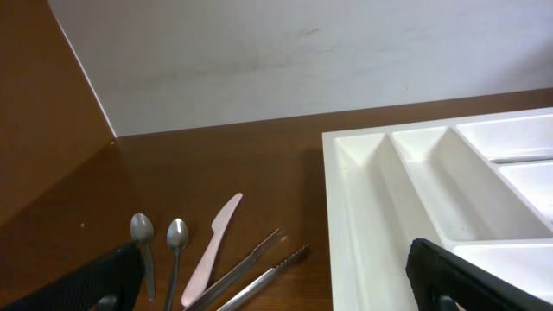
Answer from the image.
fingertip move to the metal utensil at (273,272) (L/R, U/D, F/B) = left 4 millimetres / down 157 millimetres / forward 131 millimetres
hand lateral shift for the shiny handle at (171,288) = left 111 millimetres
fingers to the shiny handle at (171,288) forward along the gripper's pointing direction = 130 millimetres
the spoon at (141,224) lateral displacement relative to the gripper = left 177 millimetres
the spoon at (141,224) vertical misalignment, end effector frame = down 167 millimetres
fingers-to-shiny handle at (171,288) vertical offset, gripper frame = down 180 millimetres
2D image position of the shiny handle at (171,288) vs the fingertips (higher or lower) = lower
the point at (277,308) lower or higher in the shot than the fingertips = lower
